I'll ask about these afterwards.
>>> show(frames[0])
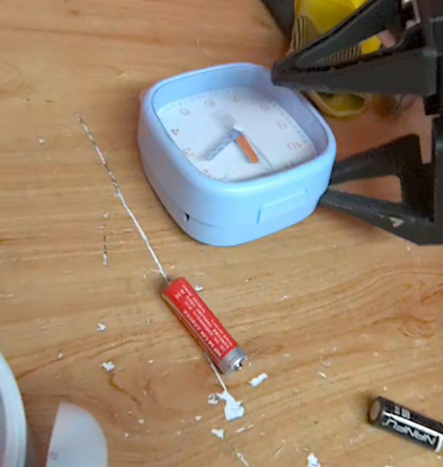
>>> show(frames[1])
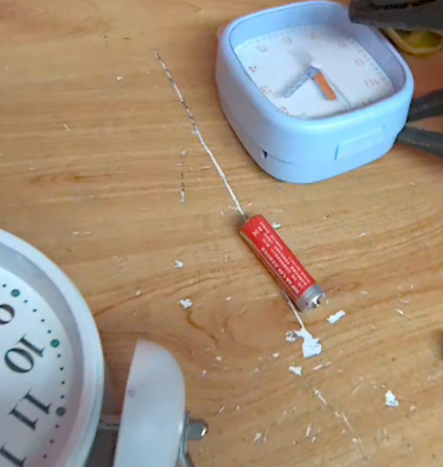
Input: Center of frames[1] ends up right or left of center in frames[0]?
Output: Left.
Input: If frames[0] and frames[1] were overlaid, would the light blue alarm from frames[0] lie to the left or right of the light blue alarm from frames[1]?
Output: Left.
